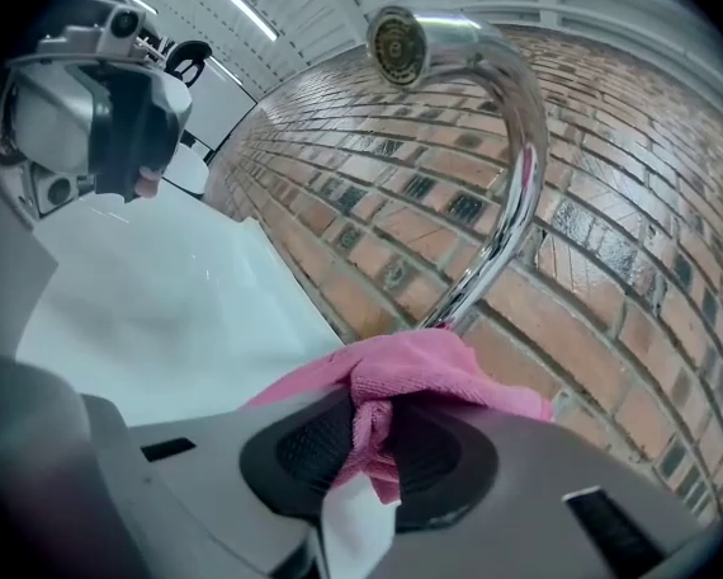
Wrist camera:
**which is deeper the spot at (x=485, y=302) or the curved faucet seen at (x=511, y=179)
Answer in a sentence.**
In terms of distance to the camera, between the spot at (x=485, y=302) and the curved faucet seen at (x=511, y=179) the larger belongs to the spot at (x=485, y=302).

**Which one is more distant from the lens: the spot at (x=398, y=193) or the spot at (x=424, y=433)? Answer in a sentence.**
Looking at the spot at (x=398, y=193) and the spot at (x=424, y=433), the one further back is the spot at (x=398, y=193).

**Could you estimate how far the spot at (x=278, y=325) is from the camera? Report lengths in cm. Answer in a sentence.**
The distance between the lens and the spot at (x=278, y=325) is 24.2 cm.

